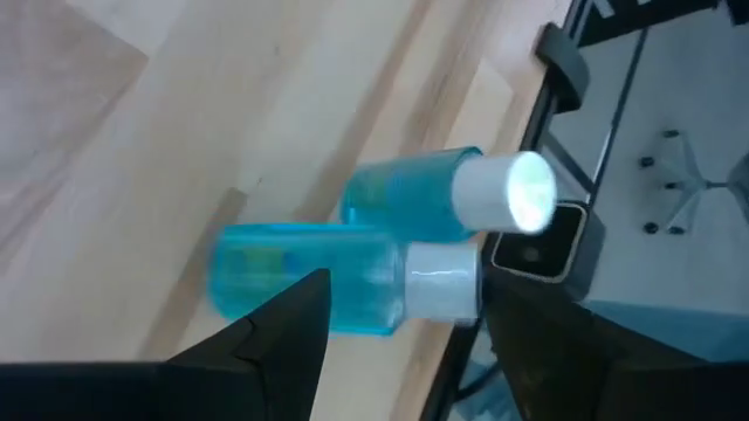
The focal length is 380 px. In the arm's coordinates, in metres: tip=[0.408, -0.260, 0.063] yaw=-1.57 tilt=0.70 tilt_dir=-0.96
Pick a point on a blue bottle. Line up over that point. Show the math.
Blue bottle: at (266, 255)
Where the gripper would land: (404, 279)
Gap right in the image ~ -0.027 m
Gap up in the image ~ 0.006 m
Image right, in the arm's axes = (cos(yaw), sin(yaw)) = (cos(-1.57), sin(-1.57)) = (0.001, -1.000)
Image up, in the arm's axes = (-sin(yaw), cos(yaw)) = (1.000, 0.001)
Move = gap right * image right + gap up * image up = -0.027 * (0.001, -1.000) + 0.006 * (1.000, 0.001) = (0.006, 0.027) m
Goal = tip + move = (0.408, -0.260) + (0.006, 0.027) = (0.414, -0.233) m
Length of the move = sqrt(0.006**2 + 0.027**2) = 0.028 m
Lined up already (within 0.02 m)? 0.028 >= 0.02, so no
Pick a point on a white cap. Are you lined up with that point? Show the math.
White cap: at (503, 185)
Where the gripper would land: (404, 279)
Gap right in the image ~ 0.019 m
Gap up in the image ~ 0.027 m
Image right, in the arm's axes = (cos(yaw), sin(yaw)) = (cos(-1.57), sin(-1.57)) = (0.001, -1.000)
Image up, in the arm's axes = (-sin(yaw), cos(yaw)) = (1.000, 0.001)
Move = gap right * image right + gap up * image up = 0.019 * (0.001, -1.000) + 0.027 * (1.000, 0.001) = (0.027, -0.019) m
Goal = tip + move = (0.408, -0.260) + (0.027, -0.019) = (0.435, -0.279) m
Length of the move = sqrt(0.027**2 + (-0.019)**2) = 0.033 m
Lined up (within 0.02 m)? 0.033 >= 0.02, so no
